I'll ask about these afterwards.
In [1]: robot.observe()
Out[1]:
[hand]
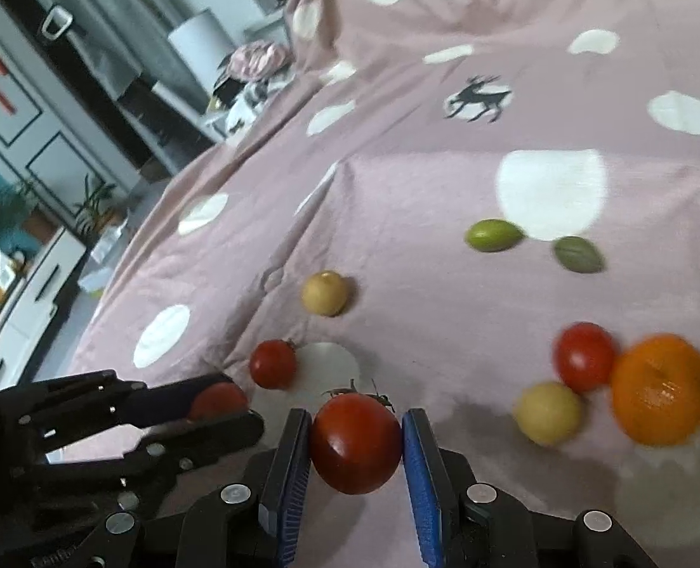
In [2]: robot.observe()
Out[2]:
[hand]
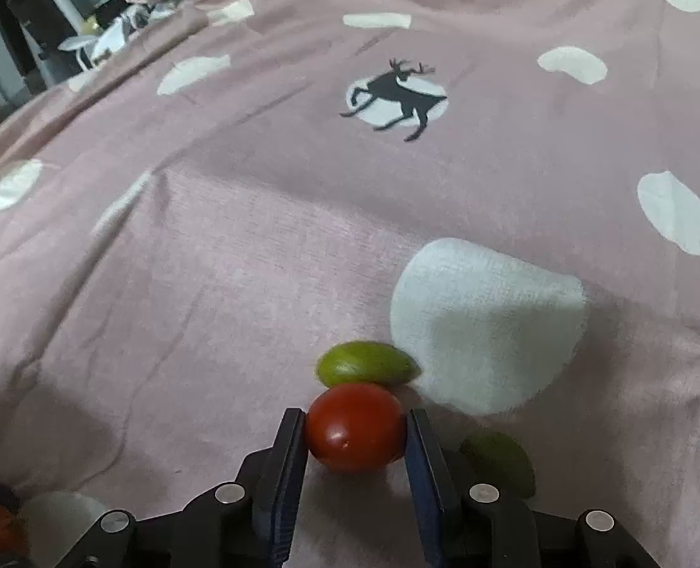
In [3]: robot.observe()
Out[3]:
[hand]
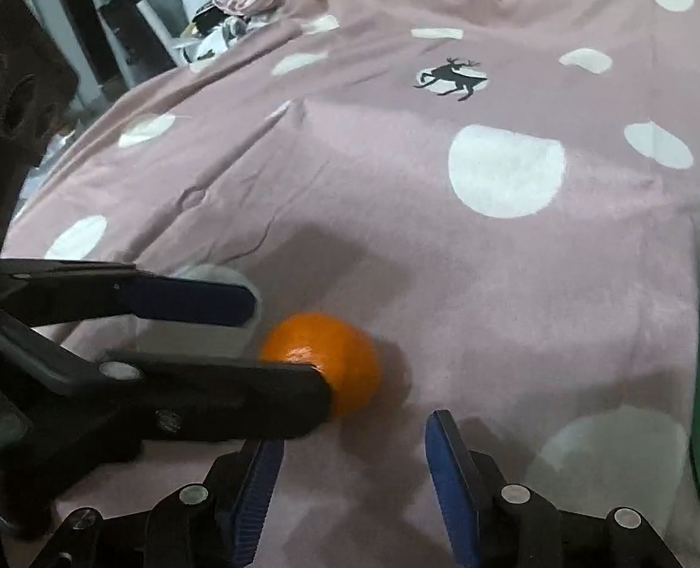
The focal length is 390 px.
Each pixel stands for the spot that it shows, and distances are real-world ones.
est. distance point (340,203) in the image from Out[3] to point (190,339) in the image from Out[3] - 4.6 inches
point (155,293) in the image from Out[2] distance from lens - 6.2 inches
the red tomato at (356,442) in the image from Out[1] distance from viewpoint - 4.1 inches
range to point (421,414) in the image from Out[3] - 5.7 inches
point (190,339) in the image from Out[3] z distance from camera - 7.3 inches
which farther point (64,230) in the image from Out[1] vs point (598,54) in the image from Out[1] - point (64,230) in the image from Out[1]
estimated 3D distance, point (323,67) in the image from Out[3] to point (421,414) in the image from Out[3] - 15.0 inches
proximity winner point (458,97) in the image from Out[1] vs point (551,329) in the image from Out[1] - point (551,329) in the image from Out[1]
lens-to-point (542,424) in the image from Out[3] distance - 5.2 inches
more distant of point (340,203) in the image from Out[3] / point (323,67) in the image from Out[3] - point (323,67) in the image from Out[3]
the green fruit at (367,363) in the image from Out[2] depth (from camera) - 5.2 inches
